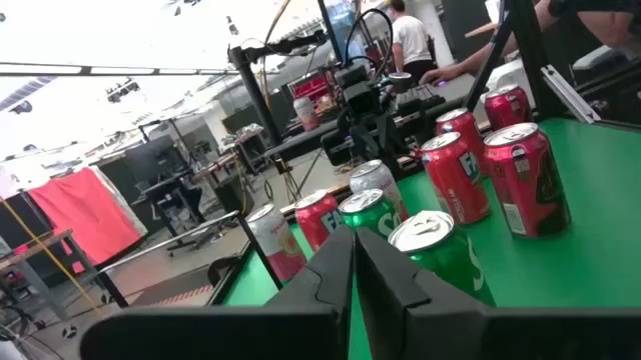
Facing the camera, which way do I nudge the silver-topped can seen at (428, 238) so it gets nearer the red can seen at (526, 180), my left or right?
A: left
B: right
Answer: A
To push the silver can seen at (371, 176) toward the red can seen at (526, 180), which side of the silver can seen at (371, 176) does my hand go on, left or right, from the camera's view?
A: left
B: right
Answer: A
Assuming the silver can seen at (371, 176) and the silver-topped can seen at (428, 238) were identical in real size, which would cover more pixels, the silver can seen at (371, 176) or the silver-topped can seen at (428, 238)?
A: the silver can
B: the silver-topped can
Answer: B
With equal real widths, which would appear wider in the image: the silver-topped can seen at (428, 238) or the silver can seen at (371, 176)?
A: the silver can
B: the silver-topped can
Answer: B
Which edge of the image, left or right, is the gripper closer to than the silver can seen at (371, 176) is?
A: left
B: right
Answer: A
